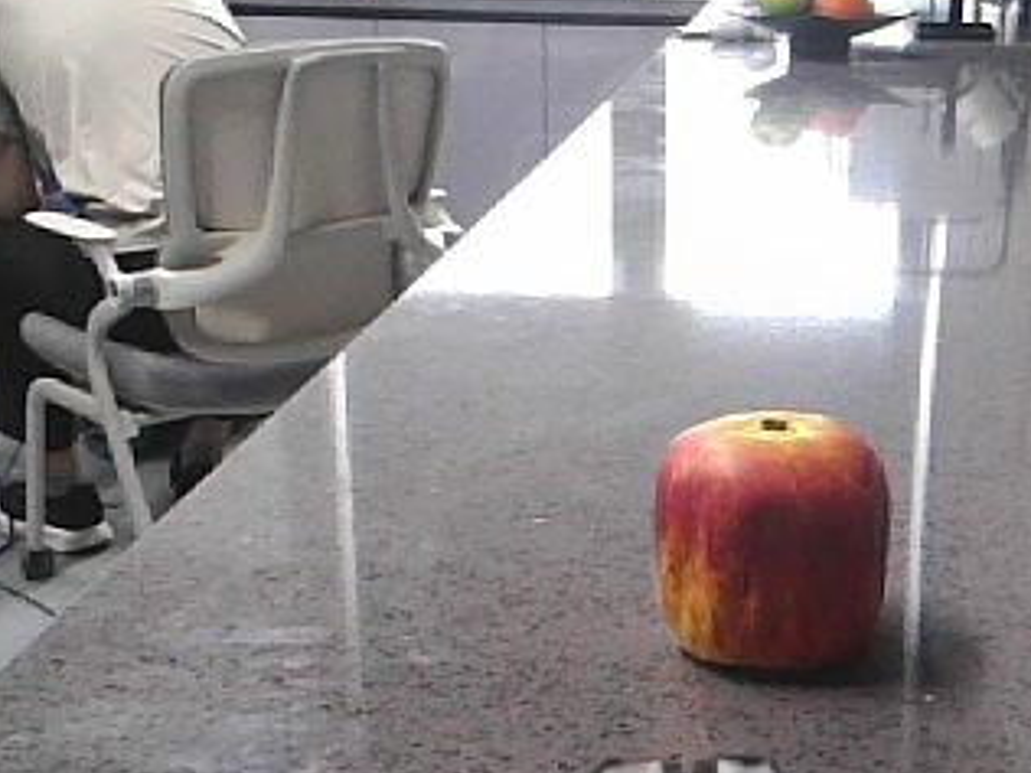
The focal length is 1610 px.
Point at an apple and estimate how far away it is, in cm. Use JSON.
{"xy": [774, 543], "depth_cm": 41.8}
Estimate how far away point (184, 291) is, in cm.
209.2
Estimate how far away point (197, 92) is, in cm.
199.9
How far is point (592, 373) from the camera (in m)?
0.736
